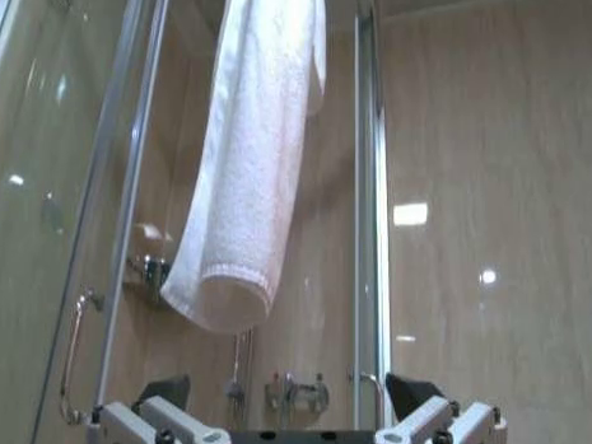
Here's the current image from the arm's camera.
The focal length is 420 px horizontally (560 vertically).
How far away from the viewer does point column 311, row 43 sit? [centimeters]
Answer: It's roughly 79.4 centimeters from the lens.
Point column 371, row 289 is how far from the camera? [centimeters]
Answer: It's 97.1 centimeters away.
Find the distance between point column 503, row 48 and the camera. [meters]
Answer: 1.668 meters.
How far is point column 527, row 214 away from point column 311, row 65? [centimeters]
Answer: It comes to 94.9 centimeters.
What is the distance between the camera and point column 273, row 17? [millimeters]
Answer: About 725 millimeters from the camera.
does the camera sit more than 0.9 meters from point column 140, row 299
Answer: yes
